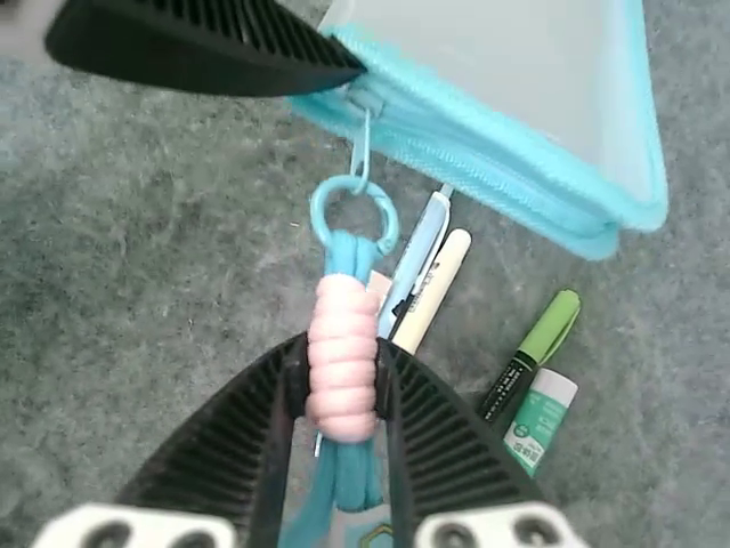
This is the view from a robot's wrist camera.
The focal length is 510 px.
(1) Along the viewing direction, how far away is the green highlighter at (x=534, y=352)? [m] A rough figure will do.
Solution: 0.26 m.
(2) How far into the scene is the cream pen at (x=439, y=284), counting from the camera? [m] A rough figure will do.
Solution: 0.25 m from the camera.
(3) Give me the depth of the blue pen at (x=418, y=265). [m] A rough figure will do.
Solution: Approximately 0.25 m.
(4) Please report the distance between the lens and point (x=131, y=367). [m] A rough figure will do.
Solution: That's 0.23 m.
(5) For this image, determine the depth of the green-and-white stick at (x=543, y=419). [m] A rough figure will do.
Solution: Maybe 0.25 m.
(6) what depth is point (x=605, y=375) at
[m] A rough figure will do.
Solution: Approximately 0.27 m.
